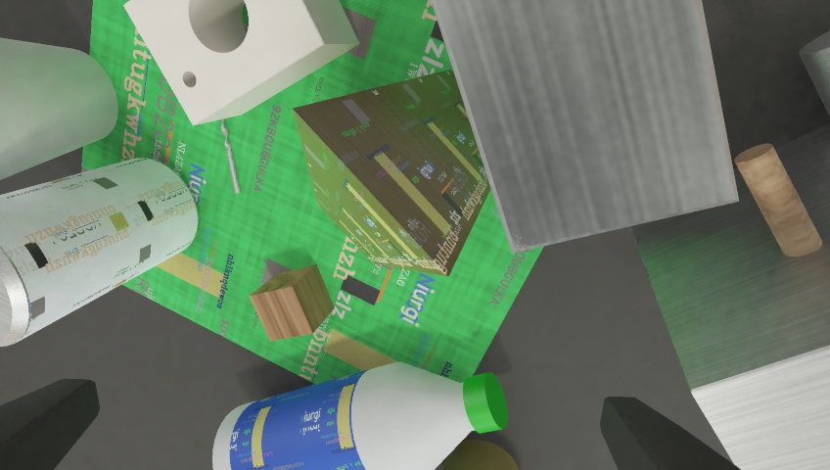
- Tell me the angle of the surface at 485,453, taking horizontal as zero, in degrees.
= 89
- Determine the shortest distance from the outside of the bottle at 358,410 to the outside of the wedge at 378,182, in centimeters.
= 6.1
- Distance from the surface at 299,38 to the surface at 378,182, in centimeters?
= 14.1
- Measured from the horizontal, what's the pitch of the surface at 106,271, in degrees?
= 90
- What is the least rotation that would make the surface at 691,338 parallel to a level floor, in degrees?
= 90
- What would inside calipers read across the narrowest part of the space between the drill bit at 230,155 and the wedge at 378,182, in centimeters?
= 5.1
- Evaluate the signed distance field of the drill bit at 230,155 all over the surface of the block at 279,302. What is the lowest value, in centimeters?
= 5.7
